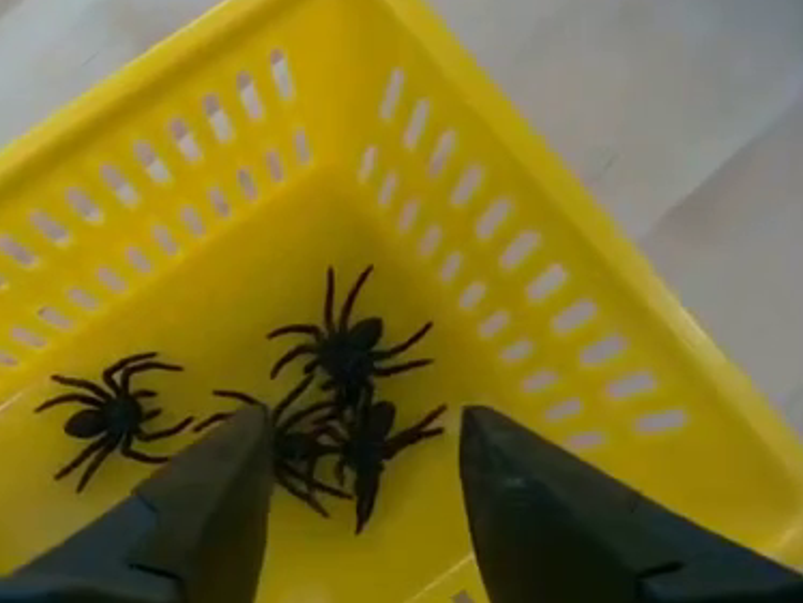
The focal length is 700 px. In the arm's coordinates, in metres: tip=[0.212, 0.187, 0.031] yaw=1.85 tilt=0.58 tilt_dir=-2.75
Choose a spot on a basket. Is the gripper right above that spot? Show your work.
Basket: at (520, 252)
Spot straight below the gripper: (371, 452)
Error right in the image ≈ 0.026 m
Error up in the image ≈ 0.031 m
Image right, in the arm's axes = (cos(yaw), sin(yaw)) = (cos(1.85), sin(1.85)) = (-0.276, 0.961)
Image up, in the arm's axes = (-sin(yaw), cos(yaw)) = (-0.961, -0.276)
Move = error right * image right + error up * image up = 0.026 * (-0.276, 0.961) + 0.031 * (-0.961, -0.276) = (-0.037, 0.016) m
Goal = tip + move = (0.212, 0.187) + (-0.037, 0.016) = (0.175, 0.203) m
Distance to move = sqrt((-0.037)^2 + 0.016^2) = 0.040 m
Lined up (within 0.02 m)? 0.040 >= 0.02, so no
